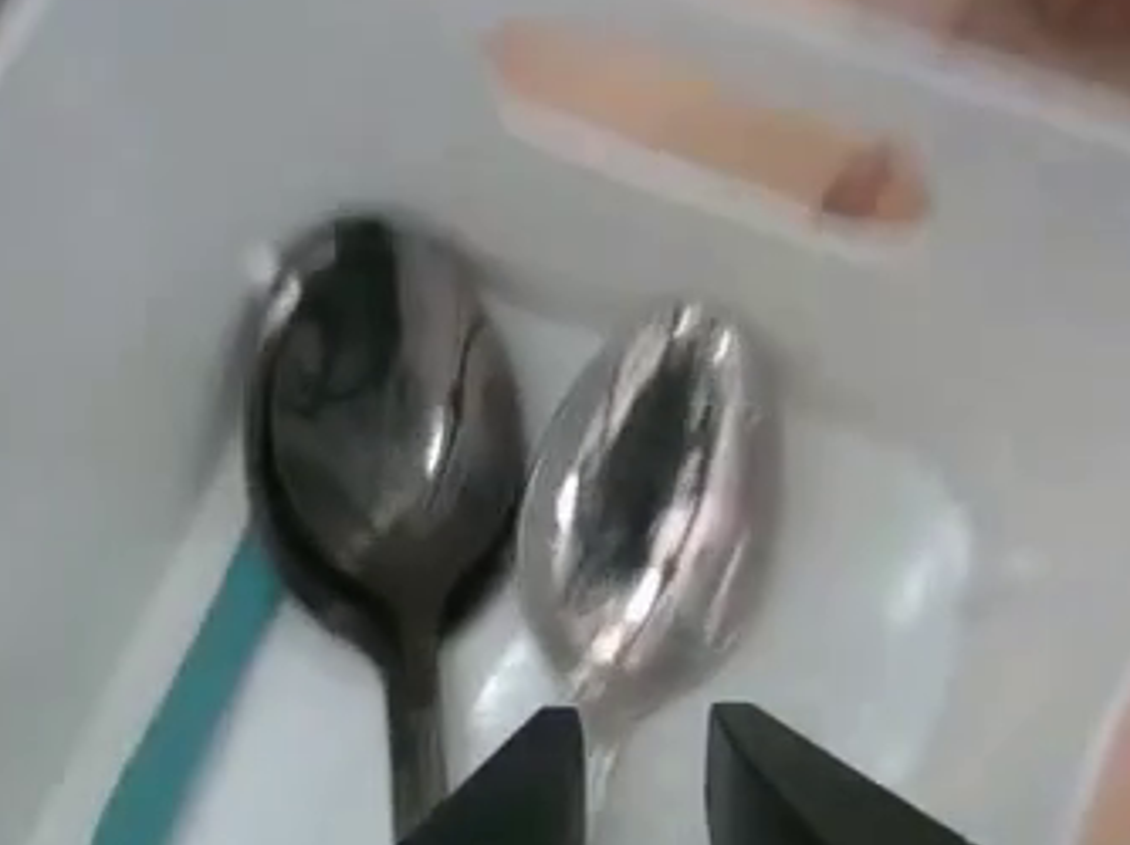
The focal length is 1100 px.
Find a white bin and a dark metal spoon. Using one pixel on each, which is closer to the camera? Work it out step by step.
White bin: at (1074, 356), depth ≈ 13.4 cm
Dark metal spoon: at (383, 434), depth ≈ 16.8 cm
Depths: 13.4 < 16.8
Closer to the camera: white bin
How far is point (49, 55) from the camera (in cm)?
12.2
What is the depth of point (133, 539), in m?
0.17
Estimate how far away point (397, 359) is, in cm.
16.9
